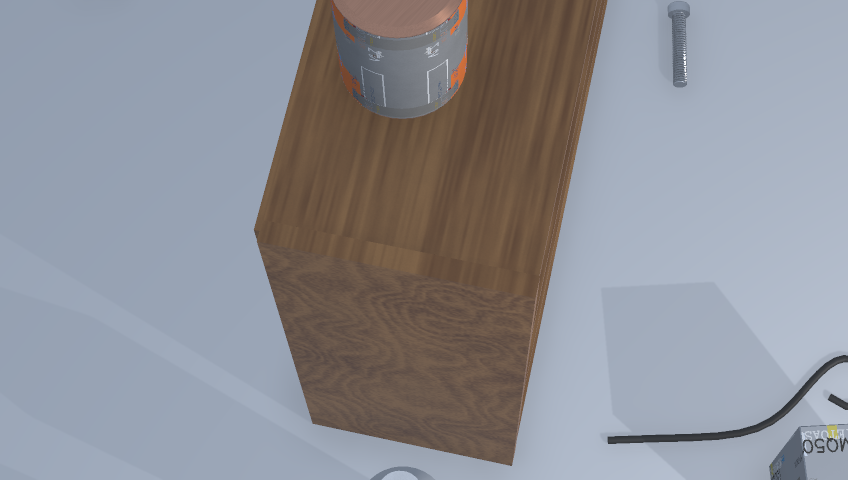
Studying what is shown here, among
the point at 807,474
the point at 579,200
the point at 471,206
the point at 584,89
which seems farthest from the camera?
the point at 579,200

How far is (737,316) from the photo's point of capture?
4.522 feet

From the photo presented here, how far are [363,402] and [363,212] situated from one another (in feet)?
1.02

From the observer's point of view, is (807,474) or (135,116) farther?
(135,116)

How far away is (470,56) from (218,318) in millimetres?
456

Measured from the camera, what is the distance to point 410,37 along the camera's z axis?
0.90 meters

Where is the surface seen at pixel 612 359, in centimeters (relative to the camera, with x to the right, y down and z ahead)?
(15.0, 9.5, 136.7)

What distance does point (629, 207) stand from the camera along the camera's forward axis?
55.61 inches

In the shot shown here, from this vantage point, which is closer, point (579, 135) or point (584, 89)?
point (584, 89)

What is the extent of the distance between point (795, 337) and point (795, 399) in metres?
0.05

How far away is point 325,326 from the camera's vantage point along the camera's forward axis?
3.594 feet

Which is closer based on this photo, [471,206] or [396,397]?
[471,206]

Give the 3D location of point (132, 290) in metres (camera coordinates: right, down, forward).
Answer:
(-0.236, 0.041, 1.394)

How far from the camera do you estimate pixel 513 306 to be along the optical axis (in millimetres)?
976

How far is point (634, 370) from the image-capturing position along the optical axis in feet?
4.47

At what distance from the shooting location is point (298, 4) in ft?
4.87

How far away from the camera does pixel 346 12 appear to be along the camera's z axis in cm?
89.8

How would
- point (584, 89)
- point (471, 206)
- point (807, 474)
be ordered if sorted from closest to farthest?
point (471, 206)
point (807, 474)
point (584, 89)

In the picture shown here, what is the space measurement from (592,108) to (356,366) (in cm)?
38.7

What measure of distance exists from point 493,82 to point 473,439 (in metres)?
0.37

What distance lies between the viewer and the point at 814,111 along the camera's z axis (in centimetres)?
144.0

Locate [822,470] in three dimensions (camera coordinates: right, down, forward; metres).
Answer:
(0.279, 0.161, 1.206)

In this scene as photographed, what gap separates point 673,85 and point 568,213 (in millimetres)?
144
